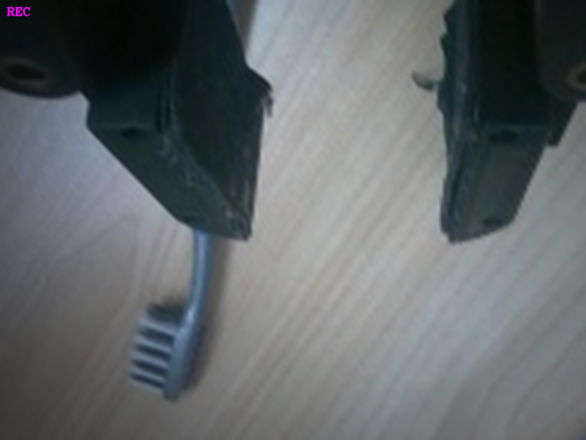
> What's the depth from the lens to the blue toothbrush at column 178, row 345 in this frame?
The camera is separated from the blue toothbrush at column 178, row 345 by 0.202 meters.
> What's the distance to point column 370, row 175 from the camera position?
The z-distance from the camera to point column 370, row 175 is 0.186 meters.
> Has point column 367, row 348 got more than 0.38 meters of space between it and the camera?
no
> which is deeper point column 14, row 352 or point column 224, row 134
Between point column 14, row 352 and point column 224, row 134, the one lying at greater depth is point column 14, row 352.
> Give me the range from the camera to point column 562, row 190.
Point column 562, row 190 appears at a camera distance of 0.176 meters.
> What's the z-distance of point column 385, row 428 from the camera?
Judging by eye, point column 385, row 428 is 0.211 meters from the camera.
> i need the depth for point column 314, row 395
Point column 314, row 395 appears at a camera distance of 0.212 meters.
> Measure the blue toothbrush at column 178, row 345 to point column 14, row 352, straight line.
The vector from the blue toothbrush at column 178, row 345 to point column 14, row 352 has a length of 0.060 meters.
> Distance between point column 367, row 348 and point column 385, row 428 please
The distance from point column 367, row 348 to point column 385, row 428 is 0.029 meters.
